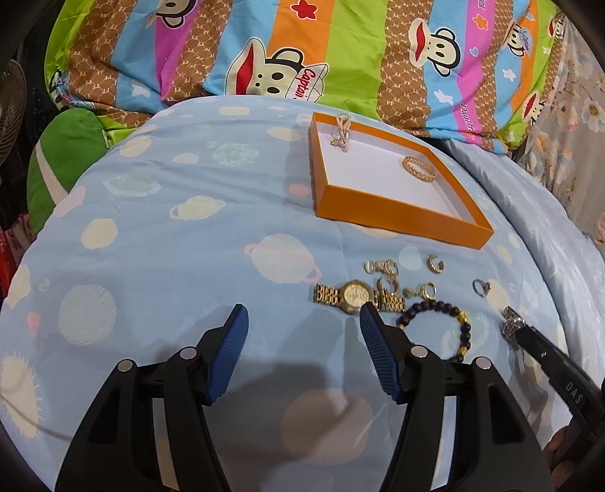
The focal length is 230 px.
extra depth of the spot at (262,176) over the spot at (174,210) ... 5.1 cm
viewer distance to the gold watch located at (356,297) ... 13.9 cm
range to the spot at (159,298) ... 11.4 cm
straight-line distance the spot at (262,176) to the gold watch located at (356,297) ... 14.1 cm
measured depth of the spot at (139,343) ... 9.4 cm
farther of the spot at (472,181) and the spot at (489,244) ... The spot at (472,181)
